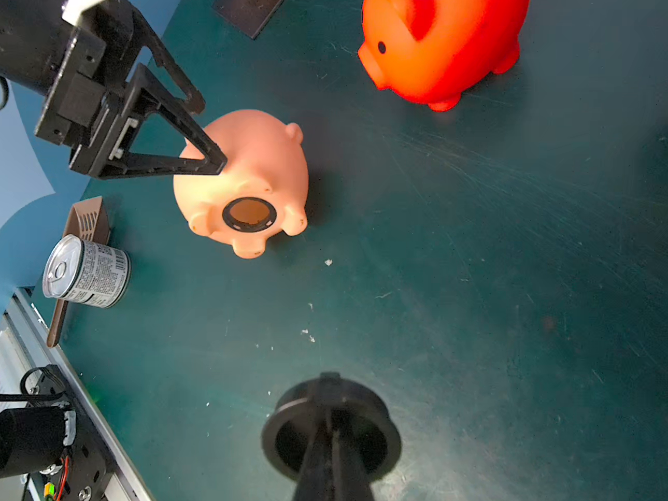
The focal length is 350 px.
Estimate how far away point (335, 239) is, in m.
0.317
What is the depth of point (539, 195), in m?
0.245
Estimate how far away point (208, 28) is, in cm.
54.0
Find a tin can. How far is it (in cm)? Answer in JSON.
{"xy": [86, 271], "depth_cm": 41.5}
